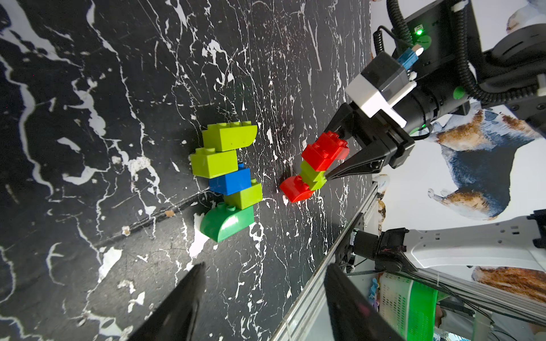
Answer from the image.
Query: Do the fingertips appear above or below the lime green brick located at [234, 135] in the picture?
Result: Below.
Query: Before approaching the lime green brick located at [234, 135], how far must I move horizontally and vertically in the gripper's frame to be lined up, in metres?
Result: Left: 0.030 m and up: 0.032 m.
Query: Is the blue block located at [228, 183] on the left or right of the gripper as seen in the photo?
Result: Left.
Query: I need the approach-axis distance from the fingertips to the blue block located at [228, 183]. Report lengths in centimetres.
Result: 8.9 cm.
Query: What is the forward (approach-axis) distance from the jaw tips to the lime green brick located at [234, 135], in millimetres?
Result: 108 mm.
